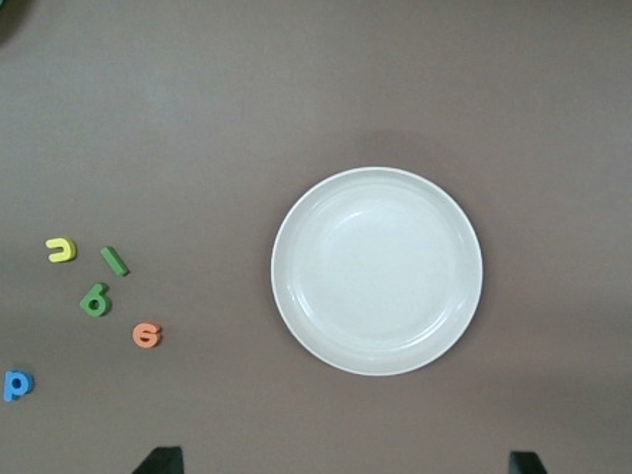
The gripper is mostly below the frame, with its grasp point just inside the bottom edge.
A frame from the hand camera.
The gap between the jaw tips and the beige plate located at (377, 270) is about 0.38 m.
